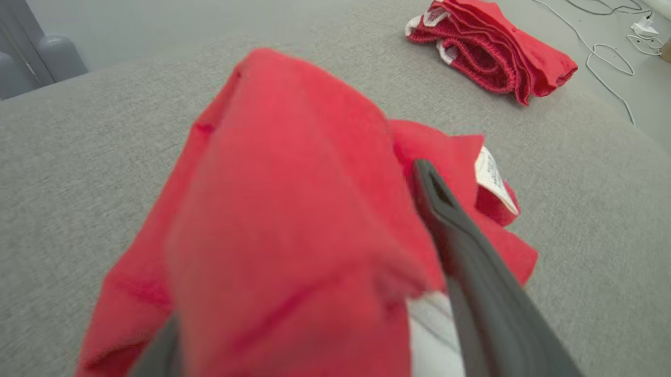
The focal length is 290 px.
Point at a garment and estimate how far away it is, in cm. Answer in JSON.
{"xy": [501, 57], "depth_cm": 27.5}
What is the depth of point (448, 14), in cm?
28.6
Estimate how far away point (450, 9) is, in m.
0.279
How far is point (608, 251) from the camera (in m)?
0.218
